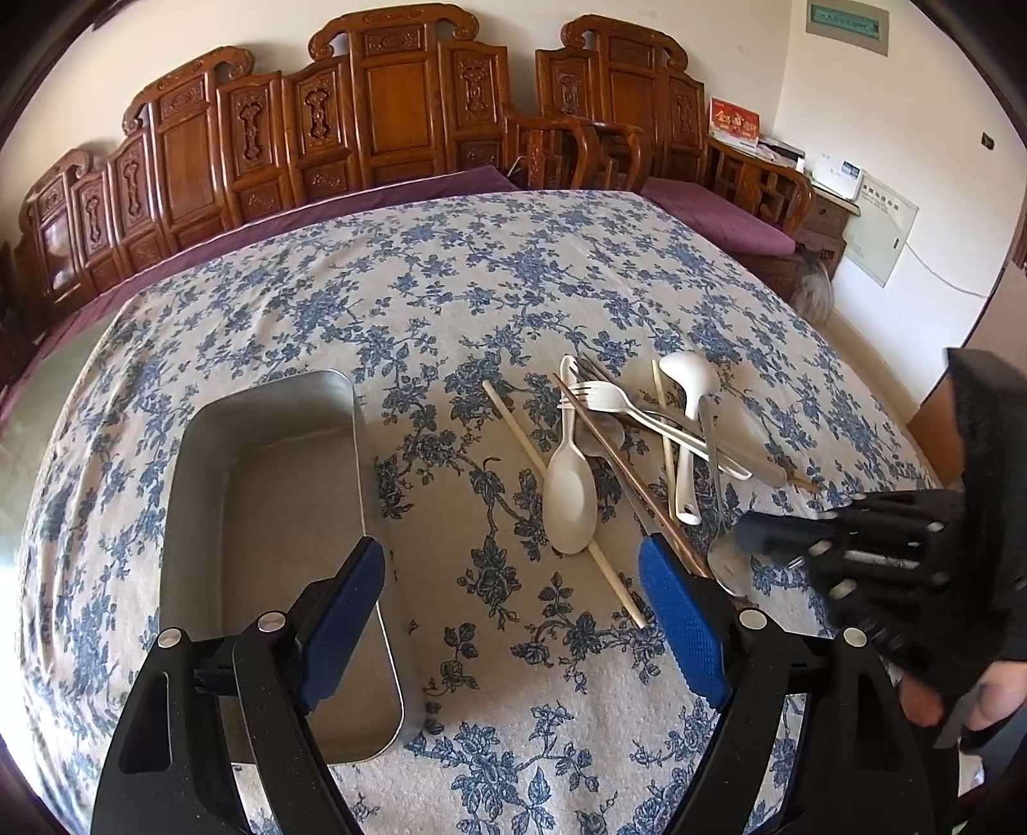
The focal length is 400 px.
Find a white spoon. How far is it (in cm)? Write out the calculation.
Location: (569, 488)
Edges: (543, 481), (594, 481)
Apparent size = 594 - 543 = 51 px
True size: about 2.9 cm
Distance from the camera = focal length * true size / apparent size = 400 * 2.9 / 51 = 22.7 cm
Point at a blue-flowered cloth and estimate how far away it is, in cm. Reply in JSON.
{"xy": [565, 720], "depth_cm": 15.3}
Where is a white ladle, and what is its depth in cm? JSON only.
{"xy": [690, 369], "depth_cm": 27.4}
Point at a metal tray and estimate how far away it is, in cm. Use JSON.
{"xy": [273, 500], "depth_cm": 21.8}
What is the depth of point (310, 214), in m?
0.843
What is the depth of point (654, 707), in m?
0.155
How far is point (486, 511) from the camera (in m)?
0.225
